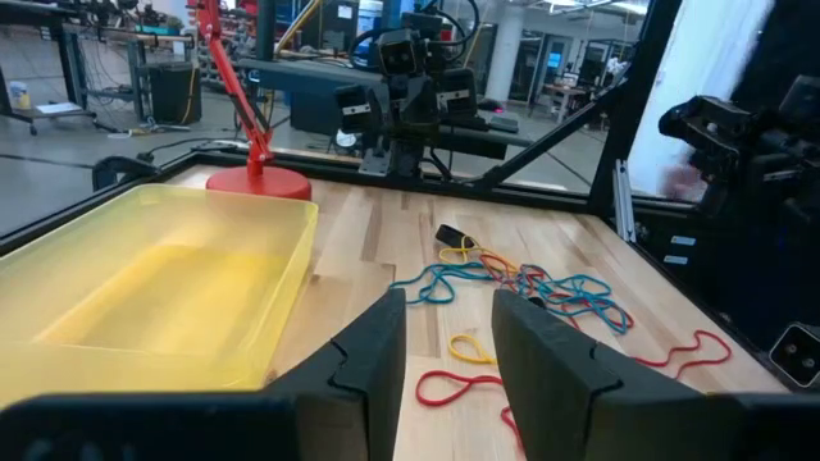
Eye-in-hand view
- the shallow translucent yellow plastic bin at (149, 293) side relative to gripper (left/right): left
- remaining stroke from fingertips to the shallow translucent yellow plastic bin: 7 inches
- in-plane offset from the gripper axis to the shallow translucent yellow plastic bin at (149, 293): 8 inches left, 3 inches down
